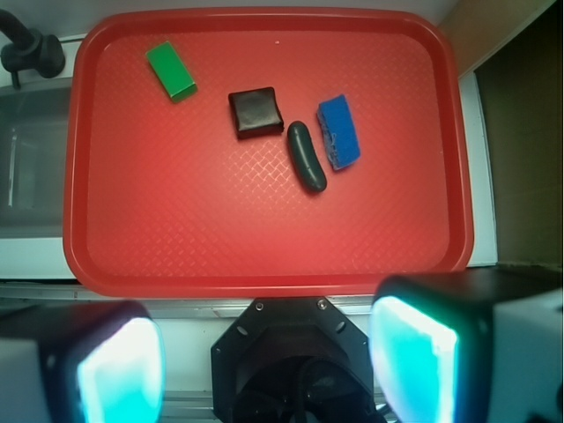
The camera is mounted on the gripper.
- nearer of the spot at pixel (83, 45) and the spot at pixel (556, 147): The spot at pixel (556, 147).
- dist the spot at pixel (367, 203) to the spot at pixel (140, 91): 265 millimeters.
- depth reading for the spot at pixel (140, 91): 301 millimeters.
- estimated depth of the spot at pixel (367, 203): 296 millimeters.
- the spot at pixel (21, 261) depth value: 291 millimeters.
- the spot at pixel (247, 307) distance from the spot at pixel (556, 147): 323 millimeters.
- distance the spot at pixel (94, 262) to the spot at pixel (21, 261): 89 millimeters.
